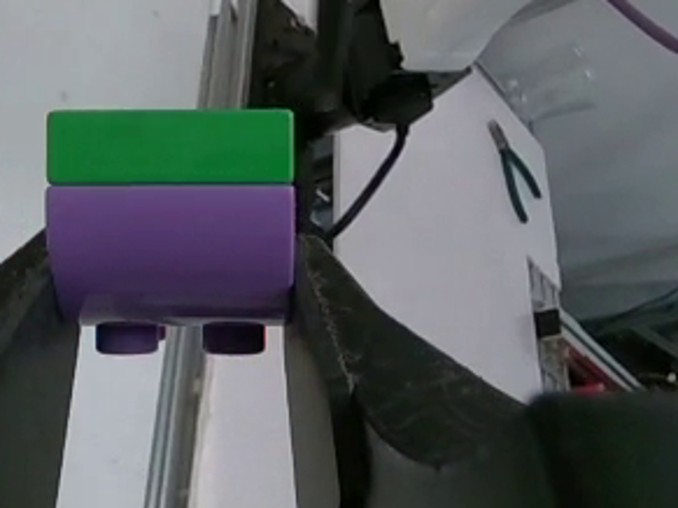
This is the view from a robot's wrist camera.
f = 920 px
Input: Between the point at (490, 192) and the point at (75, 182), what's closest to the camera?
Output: Between the point at (75, 182) and the point at (490, 192), the nearer to the camera turns out to be the point at (75, 182).
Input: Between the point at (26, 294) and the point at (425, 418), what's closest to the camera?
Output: Between the point at (425, 418) and the point at (26, 294), the nearer to the camera turns out to be the point at (425, 418).
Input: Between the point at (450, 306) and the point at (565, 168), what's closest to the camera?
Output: Between the point at (565, 168) and the point at (450, 306), the nearer to the camera turns out to be the point at (450, 306).
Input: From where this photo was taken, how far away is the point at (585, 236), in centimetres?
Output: The point at (585, 236) lies at roughly 270.3 cm from the camera.
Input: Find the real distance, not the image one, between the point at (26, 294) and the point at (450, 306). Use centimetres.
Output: The point at (26, 294) and the point at (450, 306) sit about 76.3 cm from each other.
